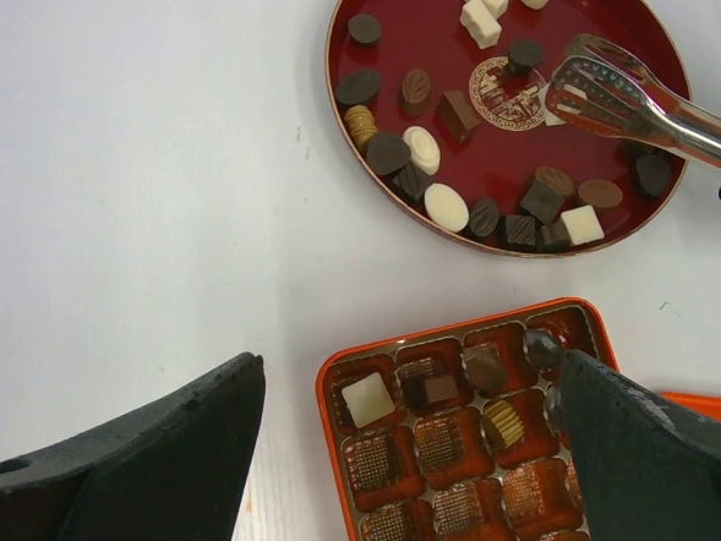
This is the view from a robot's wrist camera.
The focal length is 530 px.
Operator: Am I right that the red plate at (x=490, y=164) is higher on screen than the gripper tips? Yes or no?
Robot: Yes.
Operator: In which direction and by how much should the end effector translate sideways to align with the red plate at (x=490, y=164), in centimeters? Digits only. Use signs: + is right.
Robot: +6.1
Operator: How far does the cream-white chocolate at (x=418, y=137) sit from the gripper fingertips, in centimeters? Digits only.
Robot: 28.2
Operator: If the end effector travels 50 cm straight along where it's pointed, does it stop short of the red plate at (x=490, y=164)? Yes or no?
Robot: No.
